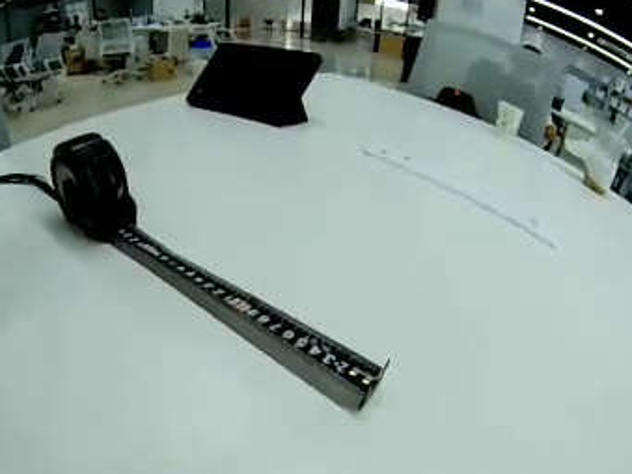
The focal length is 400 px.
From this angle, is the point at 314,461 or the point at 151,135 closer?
the point at 314,461

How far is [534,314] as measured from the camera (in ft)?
1.072

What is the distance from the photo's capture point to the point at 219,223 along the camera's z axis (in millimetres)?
356

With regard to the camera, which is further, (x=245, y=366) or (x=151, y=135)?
(x=151, y=135)

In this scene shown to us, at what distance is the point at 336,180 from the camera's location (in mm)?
477

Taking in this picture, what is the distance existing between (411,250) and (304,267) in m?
0.114

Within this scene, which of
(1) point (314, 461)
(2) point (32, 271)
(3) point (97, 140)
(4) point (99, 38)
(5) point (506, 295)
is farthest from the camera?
(4) point (99, 38)

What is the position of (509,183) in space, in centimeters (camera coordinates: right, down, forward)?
(33.4, -10.0, 61.6)

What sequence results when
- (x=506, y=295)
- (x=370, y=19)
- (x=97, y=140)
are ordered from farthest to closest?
(x=370, y=19) → (x=506, y=295) → (x=97, y=140)

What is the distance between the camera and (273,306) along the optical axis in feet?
0.902

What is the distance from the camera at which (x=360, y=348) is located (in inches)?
10.10

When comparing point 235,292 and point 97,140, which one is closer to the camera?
point 235,292

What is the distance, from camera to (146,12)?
4.589 m

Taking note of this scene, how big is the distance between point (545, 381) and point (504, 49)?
1.120 metres

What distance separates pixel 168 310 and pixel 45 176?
316mm

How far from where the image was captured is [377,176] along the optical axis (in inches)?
20.00

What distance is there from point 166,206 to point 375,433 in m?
0.286

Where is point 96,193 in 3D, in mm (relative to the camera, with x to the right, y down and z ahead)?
(-179, -42, 290)

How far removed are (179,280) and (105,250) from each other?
85 mm

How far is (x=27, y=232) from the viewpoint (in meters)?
0.308

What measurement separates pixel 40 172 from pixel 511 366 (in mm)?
562

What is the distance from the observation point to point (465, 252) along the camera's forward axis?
0.388m

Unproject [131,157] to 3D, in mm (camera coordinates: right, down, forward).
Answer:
(-233, -110, 468)
